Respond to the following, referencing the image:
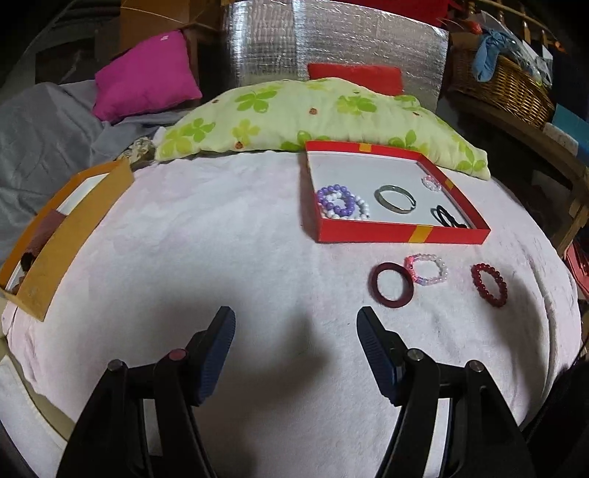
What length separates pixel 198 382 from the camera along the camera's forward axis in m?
0.064

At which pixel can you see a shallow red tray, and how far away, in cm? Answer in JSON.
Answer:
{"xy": [401, 234], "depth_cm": 24.4}

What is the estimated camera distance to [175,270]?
221 millimetres

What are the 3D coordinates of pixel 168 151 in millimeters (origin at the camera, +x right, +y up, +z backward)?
(-288, 233, -422)

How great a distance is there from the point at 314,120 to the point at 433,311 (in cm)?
41.5

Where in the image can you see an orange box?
(55, 235)

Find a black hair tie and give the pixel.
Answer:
(446, 217)

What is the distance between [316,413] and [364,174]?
361 mm

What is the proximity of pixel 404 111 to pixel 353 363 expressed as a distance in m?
0.548

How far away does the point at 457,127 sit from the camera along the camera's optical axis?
812mm

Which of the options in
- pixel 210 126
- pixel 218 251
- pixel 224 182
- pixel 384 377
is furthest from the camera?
pixel 210 126

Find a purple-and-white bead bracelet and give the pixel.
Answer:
(337,201)

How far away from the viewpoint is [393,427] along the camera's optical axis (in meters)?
0.123

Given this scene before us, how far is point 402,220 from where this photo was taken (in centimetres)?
28.2

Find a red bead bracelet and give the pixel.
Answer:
(489, 284)

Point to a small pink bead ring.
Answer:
[431, 183]

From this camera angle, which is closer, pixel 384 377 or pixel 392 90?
pixel 384 377

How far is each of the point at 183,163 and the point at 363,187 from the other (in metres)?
0.379

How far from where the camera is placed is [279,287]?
212 millimetres

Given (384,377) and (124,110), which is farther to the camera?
(124,110)

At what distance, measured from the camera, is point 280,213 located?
0.956 feet

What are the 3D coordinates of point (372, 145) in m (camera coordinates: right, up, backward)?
(0.165, 0.227, -0.421)

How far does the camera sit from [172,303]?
19.3 centimetres
